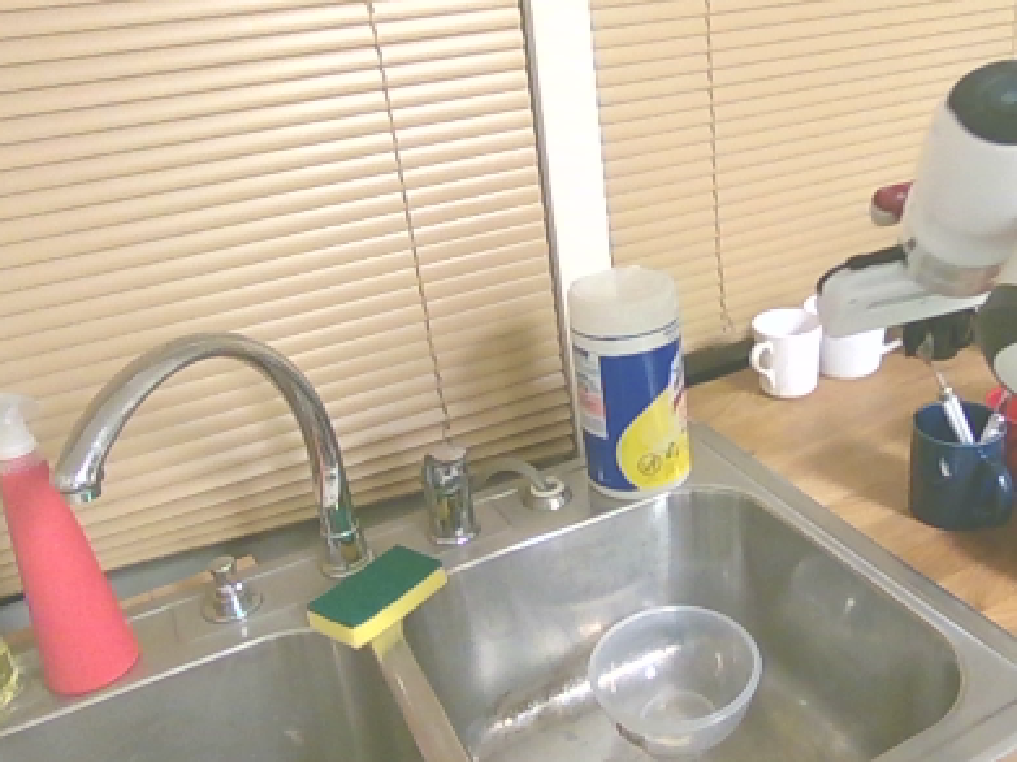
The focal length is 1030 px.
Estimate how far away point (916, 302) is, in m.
0.789
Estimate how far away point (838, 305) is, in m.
0.769
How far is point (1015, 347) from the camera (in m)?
0.601
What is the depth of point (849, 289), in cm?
76.1
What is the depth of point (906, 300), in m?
0.786
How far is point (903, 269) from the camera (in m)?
0.762
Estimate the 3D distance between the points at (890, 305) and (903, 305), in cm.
1.0
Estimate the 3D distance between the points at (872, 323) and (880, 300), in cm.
3.7
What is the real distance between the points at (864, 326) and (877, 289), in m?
0.053
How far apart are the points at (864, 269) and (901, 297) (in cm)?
5.0
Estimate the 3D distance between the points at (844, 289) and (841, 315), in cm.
2.5
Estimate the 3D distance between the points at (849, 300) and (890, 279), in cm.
3.4
